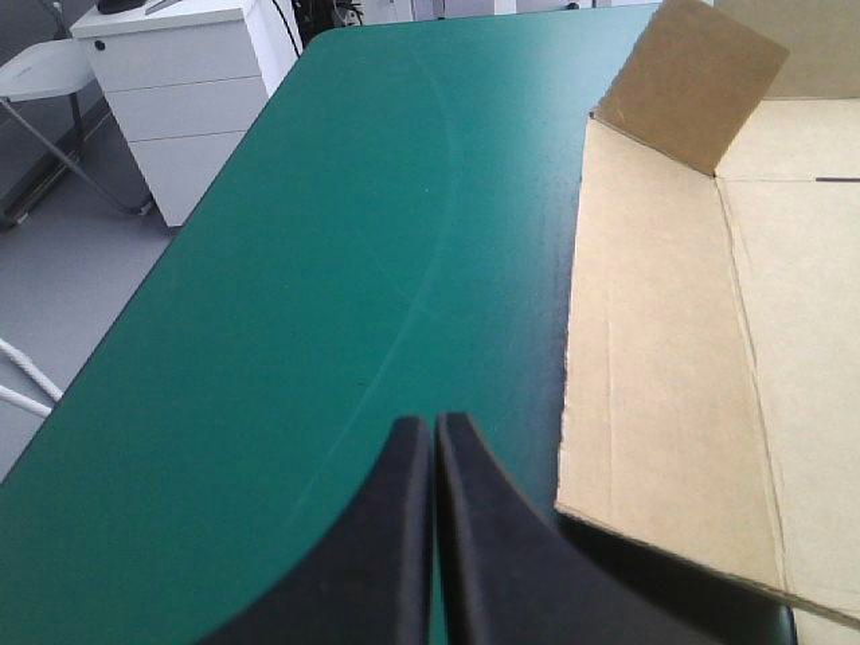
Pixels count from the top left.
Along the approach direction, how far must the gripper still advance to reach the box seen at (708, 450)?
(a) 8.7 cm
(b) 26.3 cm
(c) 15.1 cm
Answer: c
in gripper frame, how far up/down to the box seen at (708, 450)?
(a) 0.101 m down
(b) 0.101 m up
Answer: a
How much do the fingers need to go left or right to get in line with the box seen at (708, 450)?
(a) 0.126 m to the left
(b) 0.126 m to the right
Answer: b
